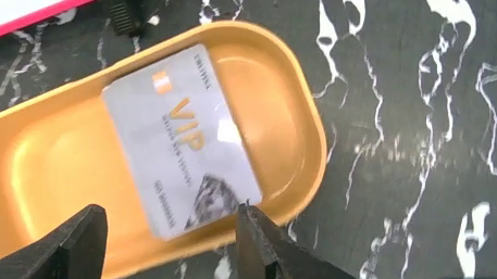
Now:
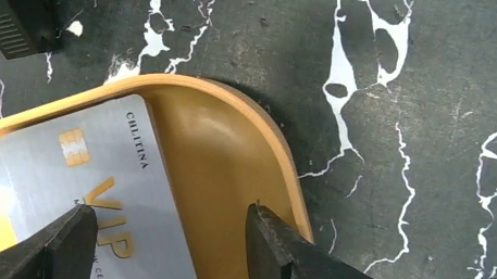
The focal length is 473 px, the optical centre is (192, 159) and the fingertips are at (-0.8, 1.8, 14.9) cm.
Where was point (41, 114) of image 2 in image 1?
[140, 59]
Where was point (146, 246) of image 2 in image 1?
[212, 140]
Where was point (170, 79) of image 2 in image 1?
[227, 24]
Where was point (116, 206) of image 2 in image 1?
[191, 116]
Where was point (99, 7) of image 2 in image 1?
[169, 5]
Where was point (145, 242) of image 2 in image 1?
[211, 137]
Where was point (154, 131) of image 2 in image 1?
[212, 67]
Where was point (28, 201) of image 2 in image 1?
[131, 121]
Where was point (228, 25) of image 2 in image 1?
[253, 9]
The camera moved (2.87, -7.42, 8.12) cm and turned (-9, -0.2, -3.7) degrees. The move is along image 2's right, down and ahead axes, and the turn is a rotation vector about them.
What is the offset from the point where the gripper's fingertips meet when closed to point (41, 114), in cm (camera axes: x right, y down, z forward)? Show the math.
Match in image 1: (140, 59)
Lens distortion: small
Corrected for the turn = (140, 59) rotated by (9, 0.2, 3.7) degrees = (149, -25)
Disparity in y = -25 - 114 = -139 px
Pixels from centre = -25 - 159 = -184 px
Depth = (focal length * move down - pixels from centre * move ahead) / disparity = (473 * (-7.42) - (-184) * 8.12) / (-139) = (-3509.66 - (-1494.08)) / (-139) = -2015.58 / (-139) = 14.5 cm
Right of the camera = (x - centre x) * depth / focal length = (41 - 192) * 14.5 / 473 = -4.6 cm
Down from the camera = (y - centre y) * depth / focal length = (114 - 159) * 14.5 / 473 = -1.4 cm
From the fingertips = (right, down, depth) - fingertips = (-4.6, -1.4, 14.5) - (-0.8, 1.8, 14.9) = (-3.8, -3.2, -0.4) cm
Is that point where the fingertips would close? no
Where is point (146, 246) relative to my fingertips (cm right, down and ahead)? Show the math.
Match in image 1: (212, 140)
Lens distortion: small
Corrected for the turn = (212, 140) rotated by (9, 0.2, 3.7) degrees = (218, 66)
Disparity in y = 66 - 246 = -180 px
Pixels from centre = 66 - 159 = -93 px
Depth = (focal length * move down - pixels from centre * move ahead) / disparity = (473 * (-7.42) - (-93) * 8.12) / (-180) = (-3509.66 - (-755.16)) / (-180) = -2754.5 / (-180) = 15.3 cm
Right of the camera = (x - centre x) * depth / focal length = (146 - 192) * 15.3 / 473 = -1.5 cm
Down from the camera = (y - centre y) * depth / focal length = (246 - 159) * 15.3 / 473 = 2.8 cm
From the fingertips = (right, down, depth) - fingertips = (-1.5, 2.8, 15.3) - (-0.8, 1.8, 14.9) = (-0.7, 1.0, 0.4) cm
Is that point where the fingertips would close? yes
